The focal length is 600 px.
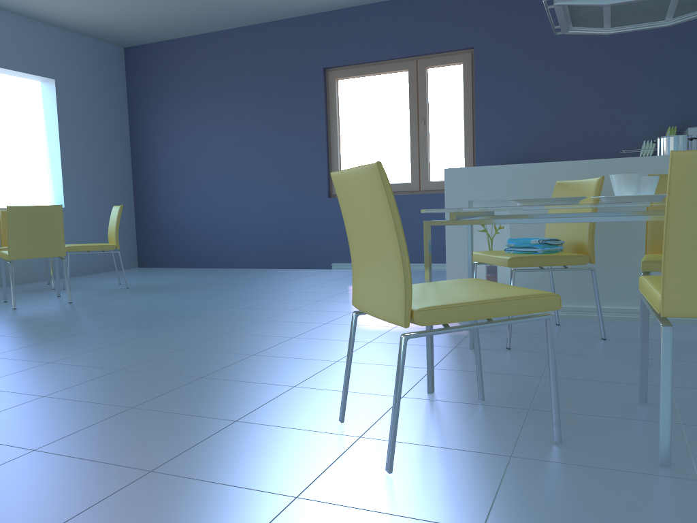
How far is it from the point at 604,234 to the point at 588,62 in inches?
101

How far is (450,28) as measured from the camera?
211 inches

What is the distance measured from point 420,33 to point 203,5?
201 centimetres

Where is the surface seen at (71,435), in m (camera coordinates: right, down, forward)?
(-0.77, 0.48, 1.68)

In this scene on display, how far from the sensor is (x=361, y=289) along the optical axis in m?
1.55

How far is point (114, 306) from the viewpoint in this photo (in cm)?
405

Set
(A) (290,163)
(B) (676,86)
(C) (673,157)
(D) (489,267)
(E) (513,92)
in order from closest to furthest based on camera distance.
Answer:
(C) (673,157)
(D) (489,267)
(B) (676,86)
(E) (513,92)
(A) (290,163)

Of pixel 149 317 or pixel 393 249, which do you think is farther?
pixel 149 317

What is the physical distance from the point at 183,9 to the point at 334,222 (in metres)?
2.43

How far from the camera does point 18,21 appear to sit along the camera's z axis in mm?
5619

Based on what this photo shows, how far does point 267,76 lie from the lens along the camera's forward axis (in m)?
6.14

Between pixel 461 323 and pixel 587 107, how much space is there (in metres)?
2.87

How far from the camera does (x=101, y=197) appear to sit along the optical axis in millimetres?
6543

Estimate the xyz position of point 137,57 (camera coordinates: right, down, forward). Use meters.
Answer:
(-2.37, -2.29, 6.77)

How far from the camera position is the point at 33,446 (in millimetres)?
1605

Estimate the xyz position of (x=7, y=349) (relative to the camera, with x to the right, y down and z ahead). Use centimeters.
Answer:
(-160, 41, 284)

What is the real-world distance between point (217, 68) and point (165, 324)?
3.88 metres

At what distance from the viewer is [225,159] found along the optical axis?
643cm

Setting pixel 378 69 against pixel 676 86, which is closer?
pixel 676 86

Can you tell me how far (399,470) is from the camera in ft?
4.53

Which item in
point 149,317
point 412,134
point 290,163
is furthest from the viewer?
point 290,163

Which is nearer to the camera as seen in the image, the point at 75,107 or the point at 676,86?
the point at 676,86

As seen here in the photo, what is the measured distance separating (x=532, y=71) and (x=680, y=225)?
4.19 meters
